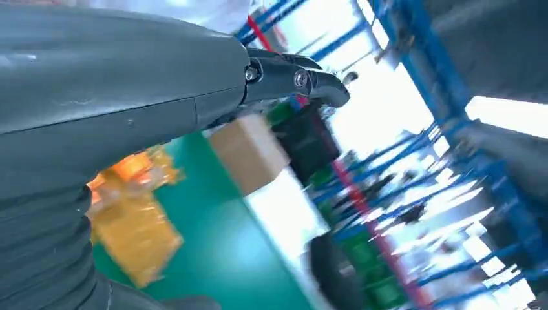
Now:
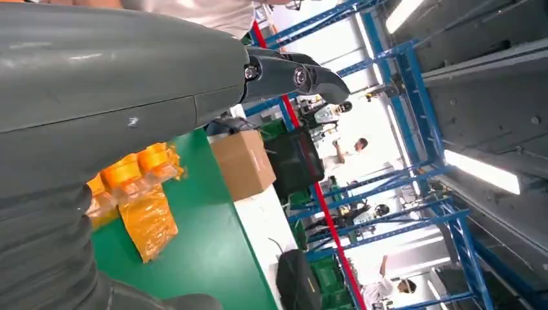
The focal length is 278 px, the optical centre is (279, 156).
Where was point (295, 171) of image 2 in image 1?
[311, 151]
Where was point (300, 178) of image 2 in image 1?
[318, 158]
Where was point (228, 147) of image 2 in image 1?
[227, 137]
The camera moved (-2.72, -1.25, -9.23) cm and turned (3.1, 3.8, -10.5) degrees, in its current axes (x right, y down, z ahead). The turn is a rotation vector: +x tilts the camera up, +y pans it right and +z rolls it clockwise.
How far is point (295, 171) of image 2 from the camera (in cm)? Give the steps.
In image 1: (311, 151)
Lens distortion: small
With the camera's turn undone = (311, 151) rotated by (-3.1, -3.8, 10.5) degrees = (292, 170)
Parallax in x = 292 - 295 = -3 px, too small to triangulate
Estimated depth ~ 198.8 cm
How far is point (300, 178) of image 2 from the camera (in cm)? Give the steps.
In image 1: (318, 158)
Lens distortion: small
With the camera's turn undone = (318, 158) rotated by (-3.1, -3.8, 10.5) degrees = (297, 178)
Parallax in x = 297 - 300 = -3 px, too small to triangulate
Estimated depth ~ 199.2 cm
